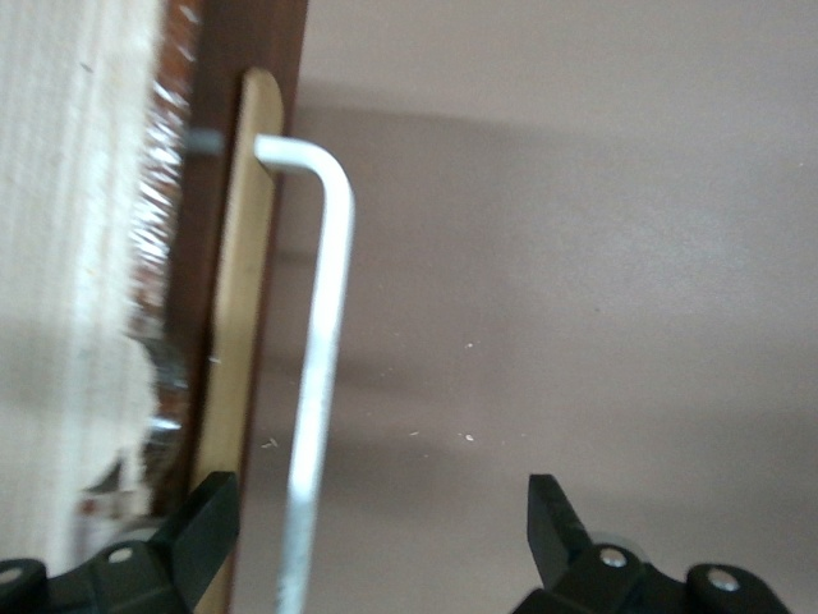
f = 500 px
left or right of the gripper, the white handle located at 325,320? Left
